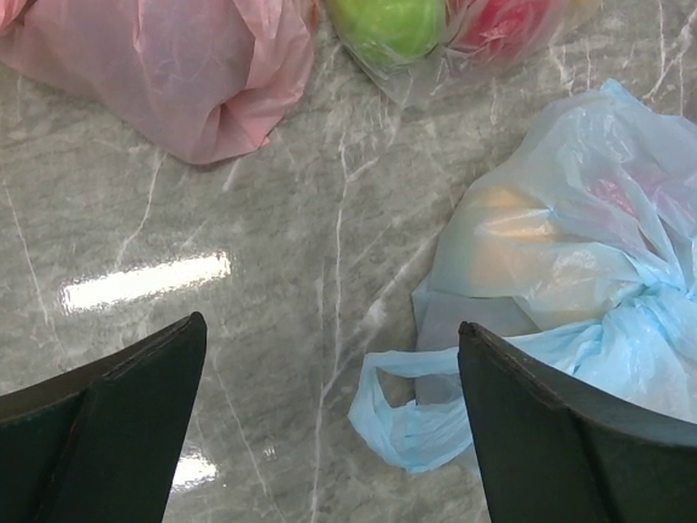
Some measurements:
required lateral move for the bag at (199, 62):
left
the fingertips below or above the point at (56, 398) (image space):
above
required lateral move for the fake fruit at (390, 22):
right
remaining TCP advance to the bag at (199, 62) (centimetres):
15
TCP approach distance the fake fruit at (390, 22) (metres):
0.22
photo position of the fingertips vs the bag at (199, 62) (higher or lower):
lower
